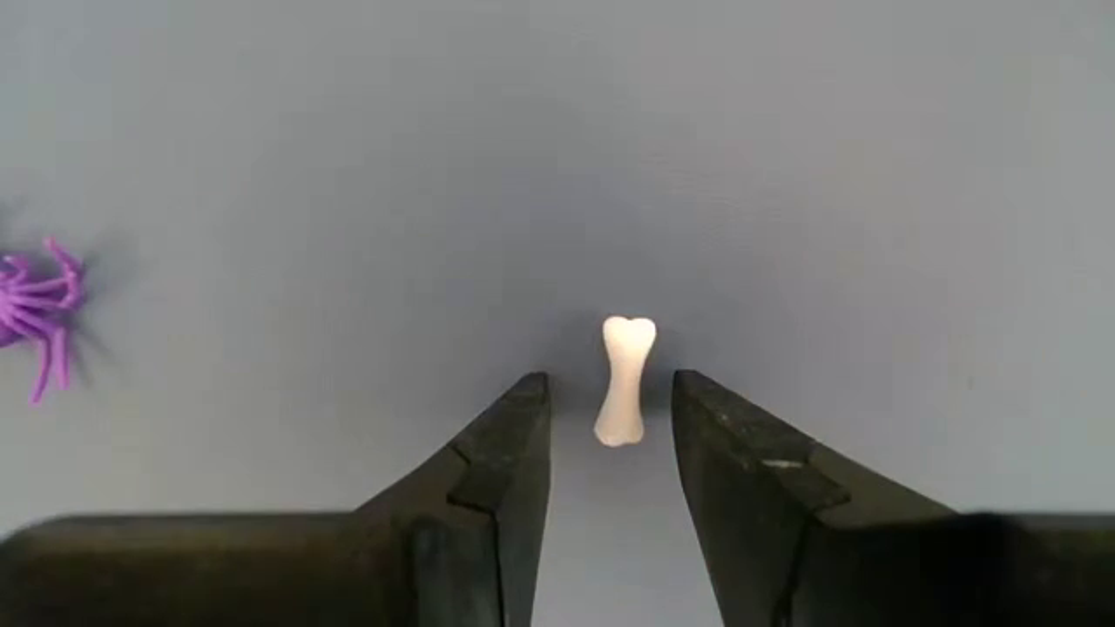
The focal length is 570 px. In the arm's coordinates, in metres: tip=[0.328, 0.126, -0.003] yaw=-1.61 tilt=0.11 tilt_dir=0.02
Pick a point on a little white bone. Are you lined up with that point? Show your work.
Little white bone: at (622, 378)
Spot straight below the gripper: (610, 411)
Offset right in the image ≈ 0.002 m
Offset up in the image ≈ 0.007 m
Image right, in the arm's axes = (cos(yaw), sin(yaw)) = (cos(-1.61), sin(-1.61)) = (-0.039, -0.999)
Image up, in the arm's axes = (-sin(yaw), cos(yaw)) = (0.999, -0.039)
Move = offset right × image right + offset up × image up = 0.002 × (-0.039, -0.999) + 0.007 × (0.999, -0.039) = (0.007, -0.002) m
Goal = tip + move = (0.328, 0.126) + (0.007, -0.002) = (0.335, 0.124) m
Distance to move = √(0.007² + (-0.002)²) = 0.007 m
Lined up (within 0.02 m)? 0.007 < 0.02, so yes
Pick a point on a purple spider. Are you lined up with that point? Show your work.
Purple spider: at (35, 314)
Spot straight below the gripper: (610, 411)
Offset right in the image ≈ -0.103 m
Offset up in the image ≈ 0.020 m
Image right, in the arm's axes = (cos(yaw), sin(yaw)) = (cos(-1.61), sin(-1.61)) = (-0.039, -0.999)
Image up, in the arm's axes = (-sin(yaw), cos(yaw)) = (0.999, -0.039)
Move = offset right × image right + offset up × image up = -0.103 × (-0.039, -0.999) + 0.020 × (0.999, -0.039) = (0.024, 0.102) m
Goal = tip + move = (0.328, 0.126) + (0.024, 0.102) = (0.352, 0.228) m
Distance to move = √(0.024² + 0.102²) = 0.105 m
Lined up (within 0.02 m)? 0.105 ≥ 0.02, so no
